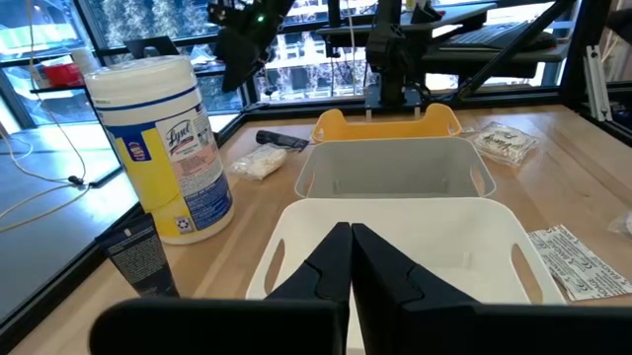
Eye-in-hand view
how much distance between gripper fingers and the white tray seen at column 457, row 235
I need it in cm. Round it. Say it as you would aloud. twenty-two centimetres
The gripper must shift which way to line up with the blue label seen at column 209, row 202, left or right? left
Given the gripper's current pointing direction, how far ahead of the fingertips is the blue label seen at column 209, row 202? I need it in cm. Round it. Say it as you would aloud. twenty-six centimetres
